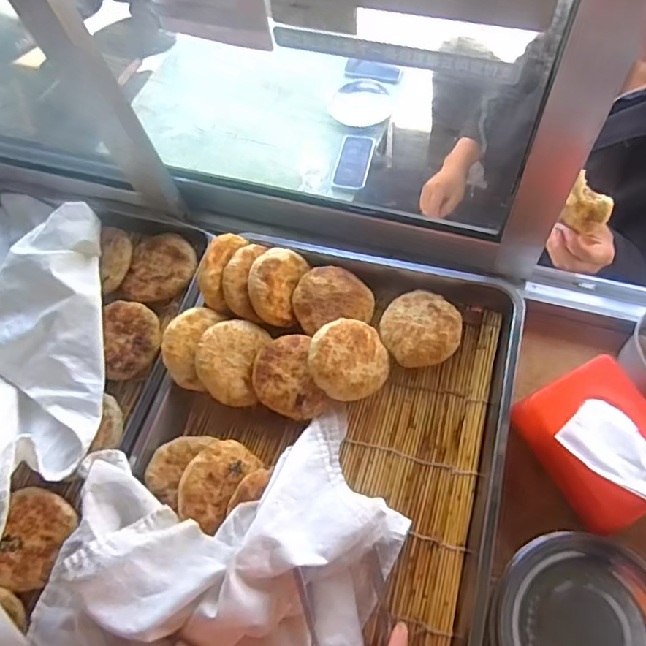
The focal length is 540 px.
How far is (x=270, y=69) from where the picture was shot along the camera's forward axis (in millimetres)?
1388

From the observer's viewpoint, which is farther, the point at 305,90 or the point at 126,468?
the point at 305,90

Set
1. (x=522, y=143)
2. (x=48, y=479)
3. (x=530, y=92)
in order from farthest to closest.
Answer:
1. (x=48, y=479)
2. (x=522, y=143)
3. (x=530, y=92)

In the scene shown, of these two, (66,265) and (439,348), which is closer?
(439,348)

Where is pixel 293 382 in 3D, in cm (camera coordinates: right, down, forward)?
(-3.1, 6.5, 61.2)

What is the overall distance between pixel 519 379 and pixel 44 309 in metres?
0.56

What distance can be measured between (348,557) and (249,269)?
0.33 meters

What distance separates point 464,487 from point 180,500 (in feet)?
0.95

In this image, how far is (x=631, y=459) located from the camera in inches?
19.91

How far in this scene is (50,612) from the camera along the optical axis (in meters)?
0.55

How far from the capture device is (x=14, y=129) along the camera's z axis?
1622 mm

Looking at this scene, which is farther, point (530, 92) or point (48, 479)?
point (48, 479)

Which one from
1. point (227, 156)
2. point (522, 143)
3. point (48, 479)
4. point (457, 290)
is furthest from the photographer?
point (227, 156)

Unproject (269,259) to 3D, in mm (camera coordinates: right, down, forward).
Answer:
(-62, -75, 637)

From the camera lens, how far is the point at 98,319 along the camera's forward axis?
66.2 centimetres

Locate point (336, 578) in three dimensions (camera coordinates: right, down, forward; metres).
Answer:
(0.015, 0.249, 0.548)

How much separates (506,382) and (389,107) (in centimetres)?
93.2

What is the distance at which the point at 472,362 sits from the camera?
628mm

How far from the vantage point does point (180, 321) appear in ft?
2.04

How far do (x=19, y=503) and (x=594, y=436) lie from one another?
591mm

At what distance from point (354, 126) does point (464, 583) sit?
1028 millimetres

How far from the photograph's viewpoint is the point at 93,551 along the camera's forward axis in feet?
1.68

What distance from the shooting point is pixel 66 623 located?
1.764 feet
